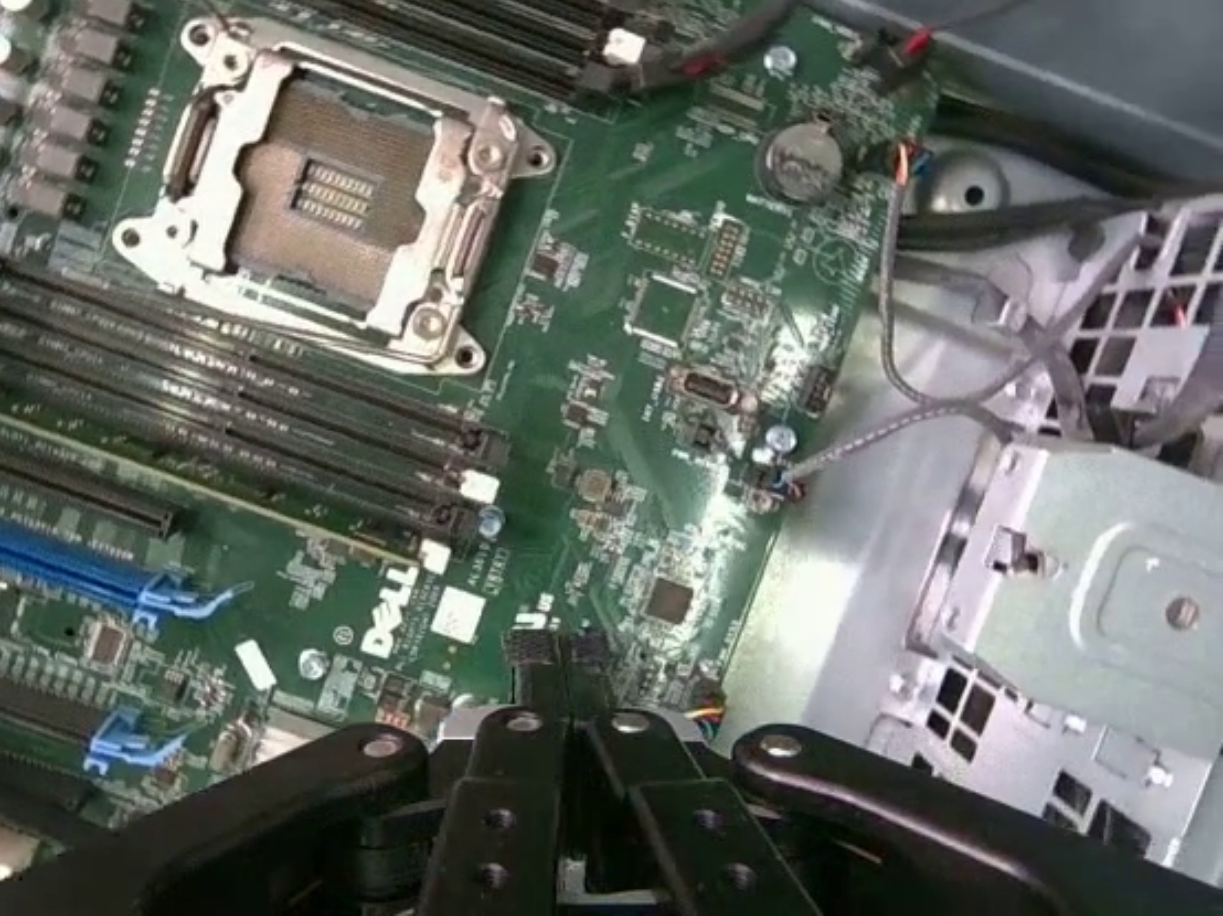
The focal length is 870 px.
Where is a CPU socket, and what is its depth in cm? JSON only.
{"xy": [336, 182], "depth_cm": 23.1}
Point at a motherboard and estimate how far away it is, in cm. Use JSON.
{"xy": [288, 343], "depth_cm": 23.4}
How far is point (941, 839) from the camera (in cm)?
8.5
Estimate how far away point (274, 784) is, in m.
0.092
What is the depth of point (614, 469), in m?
0.238
